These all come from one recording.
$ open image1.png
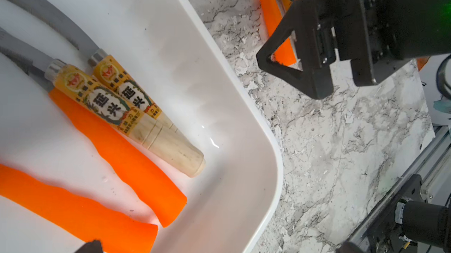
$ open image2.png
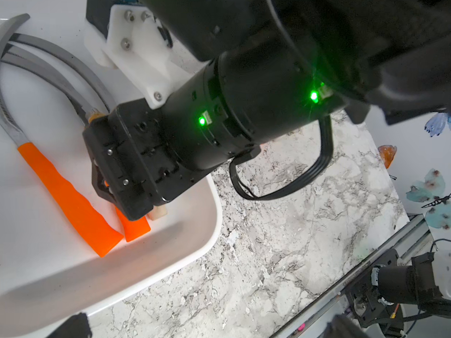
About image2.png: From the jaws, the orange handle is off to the left as seen in the photo.
